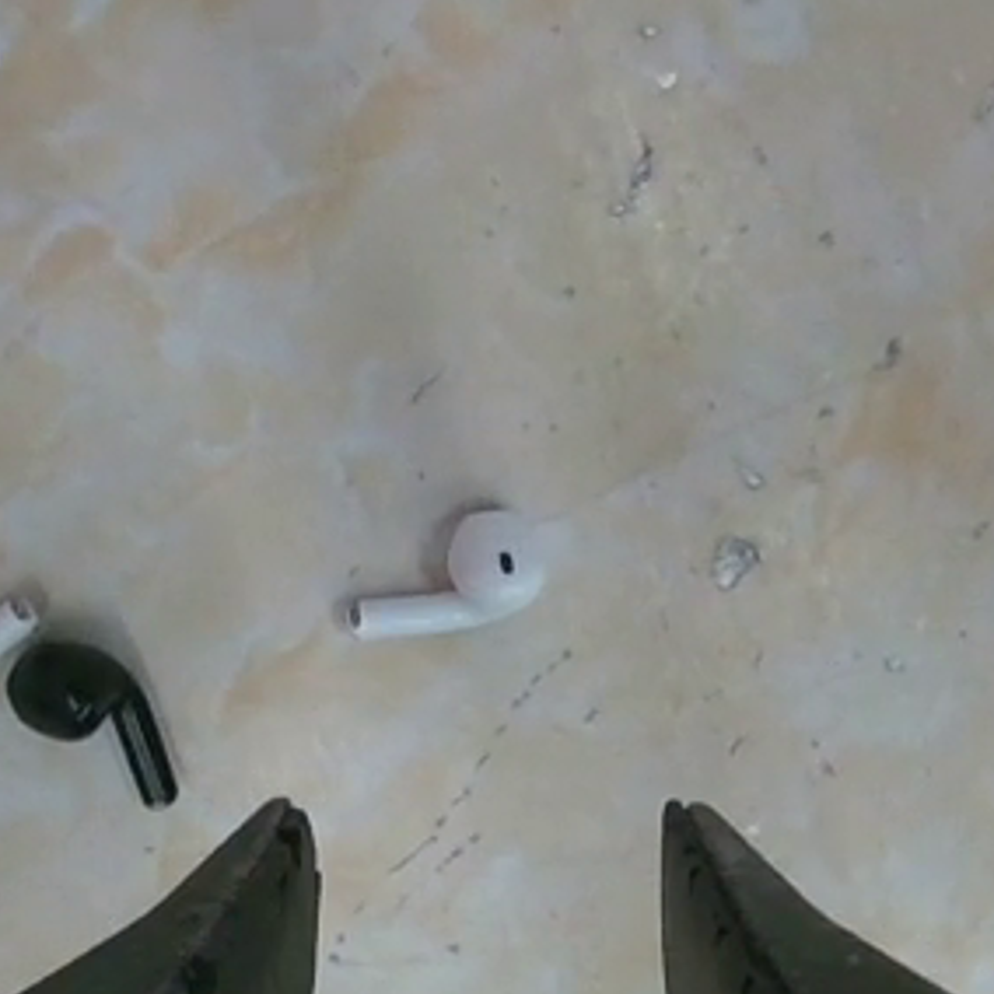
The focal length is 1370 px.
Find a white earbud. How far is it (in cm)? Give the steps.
Pixel: (491, 547)
Edges: (397, 636), (531, 534)
Span in pixels = √((531 − 397)² + (636 − 534)²) = 168 px
Real span ≈ 2.7 cm
Distance = focal length × real span ÷ span in pixels = 1370 × 2.7 ÷ 168 = 22.0 cm
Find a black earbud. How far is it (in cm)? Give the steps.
Pixel: (64, 687)
Edges: (21, 659), (166, 756)
Span in pixels = √((166 − 21)² + (756 − 659)²) = 174 px
Real span ≈ 2.7 cm
Distance = focal length × real span ÷ span in pixels = 1370 × 2.7 ÷ 174 = 21.3 cm
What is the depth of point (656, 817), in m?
0.246
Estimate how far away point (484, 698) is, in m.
0.231
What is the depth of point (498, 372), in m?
0.215
